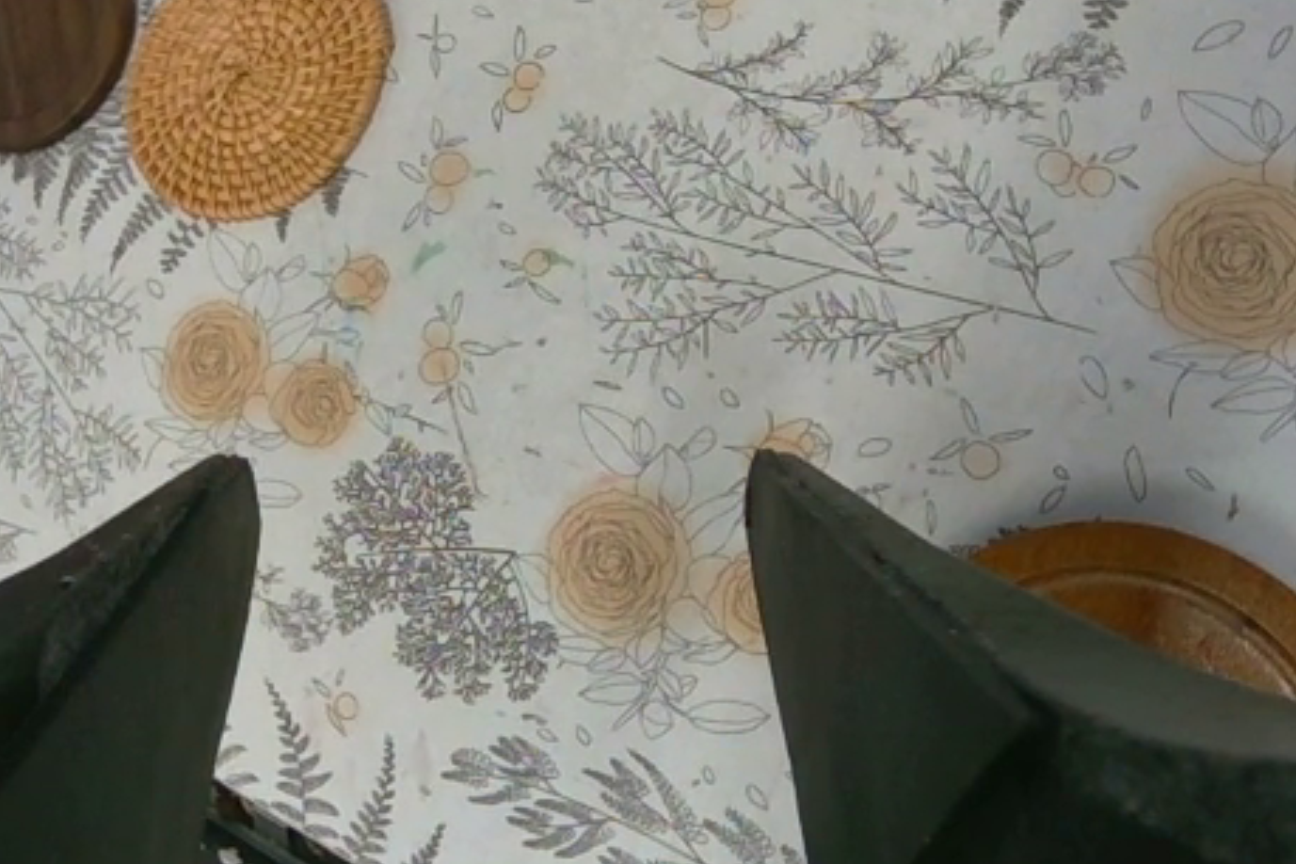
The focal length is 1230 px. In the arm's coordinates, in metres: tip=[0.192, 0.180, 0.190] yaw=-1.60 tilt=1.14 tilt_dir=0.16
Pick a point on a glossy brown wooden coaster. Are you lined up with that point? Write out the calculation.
Glossy brown wooden coaster: at (1147, 580)
Spot straight below the gripper: (779, 549)
Offset right in the image ≈ 0.084 m
Offset up in the image ≈ -0.009 m
Image right, in the arm's axes = (cos(yaw), sin(yaw)) = (cos(-1.60), sin(-1.60)) = (-0.029, -1.000)
Image up, in the arm's axes = (-sin(yaw), cos(yaw)) = (1.000, -0.029)
Move = offset right × image right + offset up × image up = 0.084 × (-0.029, -1.000) + (-0.009) × (1.000, -0.029) = (-0.011, -0.084) m
New position = tip + move = (0.192, 0.180) + (-0.011, -0.084) = (0.181, 0.096) m
Distance to move = √((-0.011)² + (-0.084)²) = 0.085 m
Lined up (within 0.02 m)? 0.085 ≥ 0.02, so no
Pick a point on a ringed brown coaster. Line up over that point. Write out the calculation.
Ringed brown coaster: at (258, 80)
Spot straight below the gripper: (779, 549)
Offset right in the image ≈ -0.158 m
Offset up in the image ≈ 0.154 m
Image right, in the arm's axes = (cos(yaw), sin(yaw)) = (cos(-1.60), sin(-1.60)) = (-0.029, -1.000)
Image up, in the arm's axes = (-sin(yaw), cos(yaw)) = (1.000, -0.029)
Move = offset right × image right + offset up × image up = -0.158 × (-0.029, -1.000) + 0.154 × (1.000, -0.029) = (0.159, 0.154) m
New position = tip + move = (0.192, 0.180) + (0.159, 0.154) = (0.351, 0.334) m
Distance to move = √(0.159² + 0.154²) = 0.221 m
Lined up already (within 0.02 m)? 0.221 ≥ 0.02, so no
